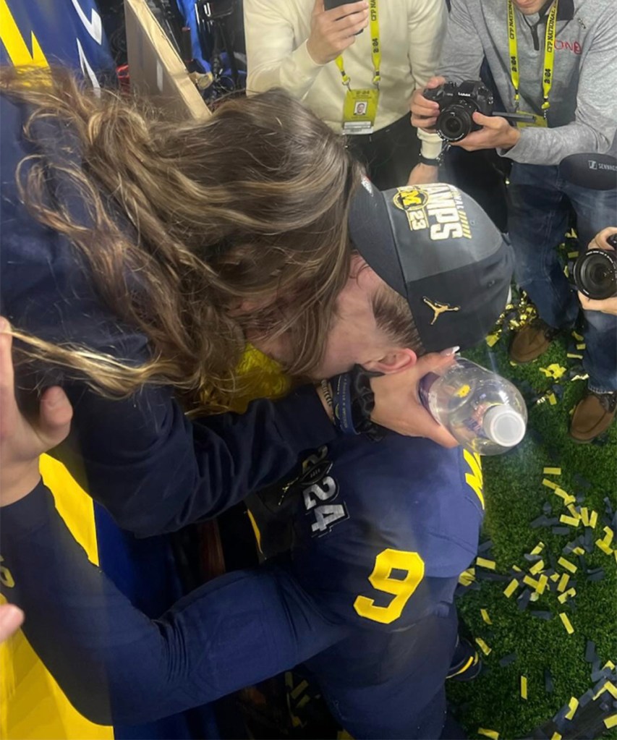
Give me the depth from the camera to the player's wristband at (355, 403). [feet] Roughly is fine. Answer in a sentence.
The depth is 4 ft.
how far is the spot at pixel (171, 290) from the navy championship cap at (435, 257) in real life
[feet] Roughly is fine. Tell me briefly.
Straight line: 1 ft.
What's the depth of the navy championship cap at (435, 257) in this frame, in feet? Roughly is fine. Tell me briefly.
4 ft.
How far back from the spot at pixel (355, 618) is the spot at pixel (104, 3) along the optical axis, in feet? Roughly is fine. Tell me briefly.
Something like 2 ft.
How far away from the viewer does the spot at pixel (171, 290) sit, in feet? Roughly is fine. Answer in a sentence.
It's 4 ft away.
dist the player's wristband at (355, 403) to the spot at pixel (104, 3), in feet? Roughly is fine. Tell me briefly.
About 4 ft, straight-line.
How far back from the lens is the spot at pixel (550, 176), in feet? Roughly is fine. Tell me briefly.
Somewhere near 5 ft.
